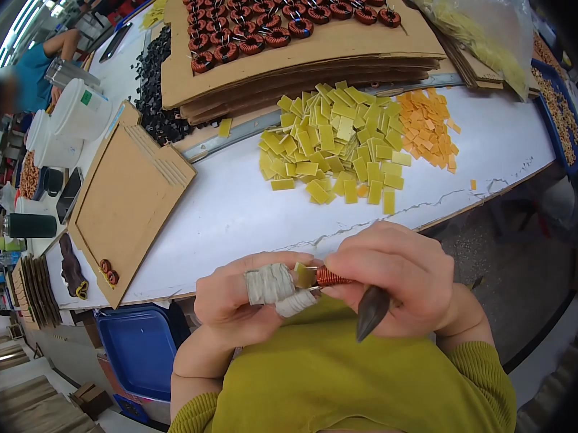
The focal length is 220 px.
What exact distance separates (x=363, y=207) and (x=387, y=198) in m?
0.03

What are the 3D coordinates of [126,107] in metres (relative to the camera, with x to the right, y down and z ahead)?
(-0.289, -0.202, 0.285)

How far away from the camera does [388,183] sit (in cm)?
25.7

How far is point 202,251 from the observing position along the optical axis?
296 millimetres

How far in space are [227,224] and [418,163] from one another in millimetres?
269

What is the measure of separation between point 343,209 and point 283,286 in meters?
0.17

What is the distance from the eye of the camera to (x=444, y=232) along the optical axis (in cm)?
75.3

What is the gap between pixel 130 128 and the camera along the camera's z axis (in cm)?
28.7

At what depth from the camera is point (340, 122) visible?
0.23 meters

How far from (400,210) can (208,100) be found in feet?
0.90

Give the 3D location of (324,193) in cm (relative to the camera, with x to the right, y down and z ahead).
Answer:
(4.3, -2.8, 26.5)

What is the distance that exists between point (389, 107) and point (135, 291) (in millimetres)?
505

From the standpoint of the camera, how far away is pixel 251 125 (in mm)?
278

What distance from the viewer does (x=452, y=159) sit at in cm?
24.3

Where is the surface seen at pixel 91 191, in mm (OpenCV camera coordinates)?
(-396, -52, 315)

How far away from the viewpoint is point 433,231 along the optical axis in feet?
2.49

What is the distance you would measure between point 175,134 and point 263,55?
17.9 centimetres

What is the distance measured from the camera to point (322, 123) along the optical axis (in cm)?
23.3
